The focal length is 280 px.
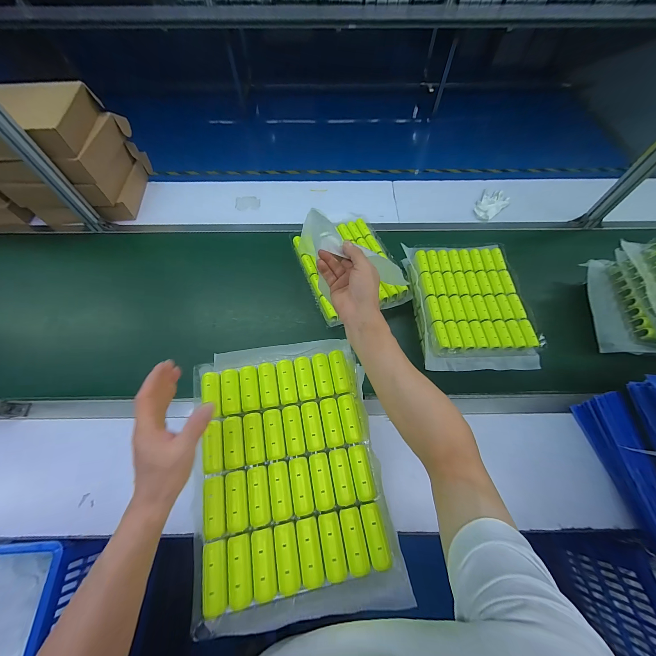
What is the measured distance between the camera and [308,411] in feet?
1.508

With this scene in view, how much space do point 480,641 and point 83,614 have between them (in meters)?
0.351

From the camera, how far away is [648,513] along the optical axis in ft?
1.852

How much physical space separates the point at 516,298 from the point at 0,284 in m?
2.023

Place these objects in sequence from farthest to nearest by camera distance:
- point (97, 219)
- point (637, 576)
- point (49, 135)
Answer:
point (97, 219) → point (49, 135) → point (637, 576)

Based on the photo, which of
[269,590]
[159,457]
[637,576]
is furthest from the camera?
[637,576]

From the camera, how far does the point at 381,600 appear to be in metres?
0.373

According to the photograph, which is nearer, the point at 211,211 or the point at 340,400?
the point at 340,400

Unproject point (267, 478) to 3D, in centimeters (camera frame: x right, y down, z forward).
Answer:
(-9.2, 23.0, 42.0)

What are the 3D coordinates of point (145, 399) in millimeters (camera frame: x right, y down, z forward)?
(-204, 81, 309)

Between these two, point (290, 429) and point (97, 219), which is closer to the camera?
point (290, 429)

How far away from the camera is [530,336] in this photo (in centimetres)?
69.5

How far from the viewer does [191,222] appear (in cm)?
106.1

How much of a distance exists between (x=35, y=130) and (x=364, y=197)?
3.331ft

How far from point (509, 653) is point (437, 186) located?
1.307 m

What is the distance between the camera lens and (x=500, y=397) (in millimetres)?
734

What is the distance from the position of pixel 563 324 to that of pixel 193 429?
116.8 centimetres

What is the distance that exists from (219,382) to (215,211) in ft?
2.833

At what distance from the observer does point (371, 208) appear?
1.075 m

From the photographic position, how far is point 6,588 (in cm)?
61.8

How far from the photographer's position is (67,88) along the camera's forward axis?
2.747 ft

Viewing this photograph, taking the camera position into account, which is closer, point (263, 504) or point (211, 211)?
point (263, 504)

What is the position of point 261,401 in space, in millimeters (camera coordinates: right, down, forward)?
(-113, 125, 466)
